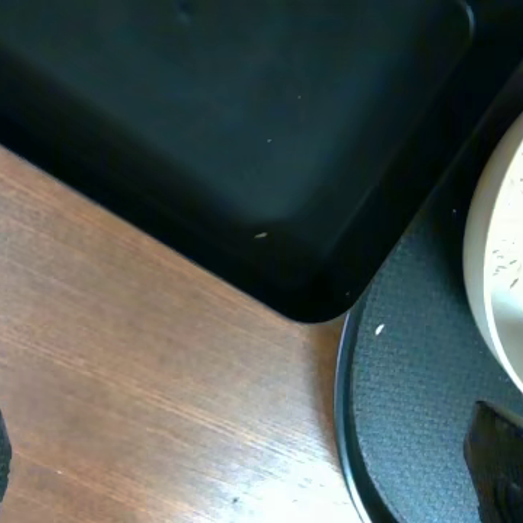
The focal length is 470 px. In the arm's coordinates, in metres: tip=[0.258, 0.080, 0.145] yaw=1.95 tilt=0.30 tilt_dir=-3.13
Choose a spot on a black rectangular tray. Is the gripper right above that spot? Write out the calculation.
Black rectangular tray: at (257, 122)
Where the gripper would land: (207, 275)
Offset right in the picture ≈ 0.025 m
Offset up in the picture ≈ 0.076 m
Picture right, in the arm's axes = (cos(yaw), sin(yaw)) = (cos(1.95), sin(1.95)) = (-0.370, 0.929)
Picture up, in the arm's axes = (-sin(yaw), cos(yaw)) = (-0.929, -0.370)
Move = offset right * picture right + offset up * picture up = 0.025 * (-0.370, 0.929) + 0.076 * (-0.929, -0.370) = (-0.080, -0.005) m
New position = tip + move = (0.258, 0.080) + (-0.080, -0.005) = (0.178, 0.075) m
Length of the move = sqrt((-0.080)^2 + (-0.005)^2) = 0.080 m
Lined up (within 0.02 m)? 0.080 >= 0.02, so no
